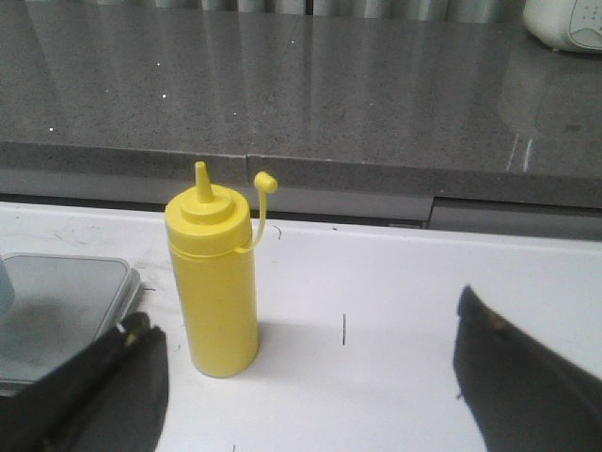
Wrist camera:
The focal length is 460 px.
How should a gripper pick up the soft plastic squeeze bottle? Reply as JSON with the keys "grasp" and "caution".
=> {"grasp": "hold it around the middle of the body, keeping it upright", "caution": "grip gently so that nothing is squeezed out"}
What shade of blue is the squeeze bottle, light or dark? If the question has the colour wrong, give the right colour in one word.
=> Yellow
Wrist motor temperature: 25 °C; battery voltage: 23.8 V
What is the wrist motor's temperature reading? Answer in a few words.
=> 25 °C
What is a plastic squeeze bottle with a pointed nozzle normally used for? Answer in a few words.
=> Dispensing sauces or condiments
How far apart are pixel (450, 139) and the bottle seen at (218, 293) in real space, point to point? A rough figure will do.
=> Approximately 37 centimetres
